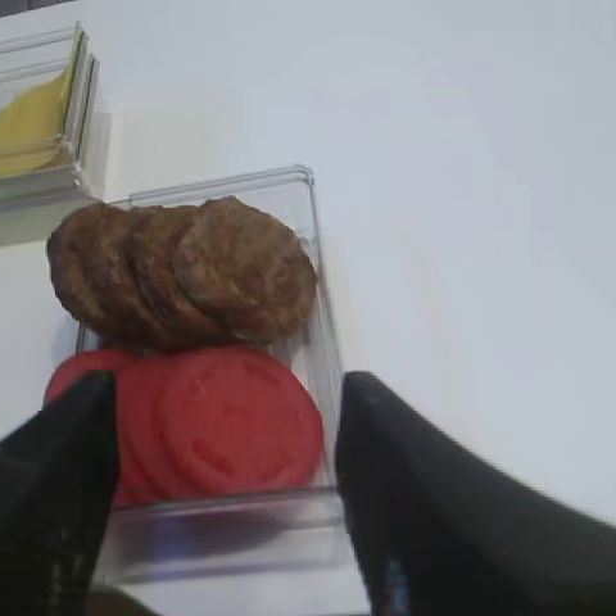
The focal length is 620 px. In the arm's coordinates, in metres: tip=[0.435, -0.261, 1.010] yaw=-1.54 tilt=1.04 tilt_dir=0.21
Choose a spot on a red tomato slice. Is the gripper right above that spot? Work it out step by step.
Red tomato slice: pixel (239, 417)
Spot straight below the gripper: (358, 601)
Gap right in the image ≈ -0.043 m
Gap up in the image ≈ 0.077 m
Image right, in the arm's axes = (cos(yaw), sin(yaw)) = (cos(-1.54), sin(-1.54)) = (0.031, -1.000)
Image up, in the arm's axes = (-sin(yaw), cos(yaw)) = (1.000, 0.031)
Move = gap right * image right + gap up * image up = -0.043 * (0.031, -1.000) + 0.077 * (1.000, 0.031) = (0.076, 0.045) m
New position = tip + move = (0.435, -0.261) + (0.076, 0.045) = (0.511, -0.216) m
Length of the move = sqrt(0.076^2 + 0.045^2) = 0.088 m
Lined up (within 0.02 m)? 0.088 >= 0.02, so no
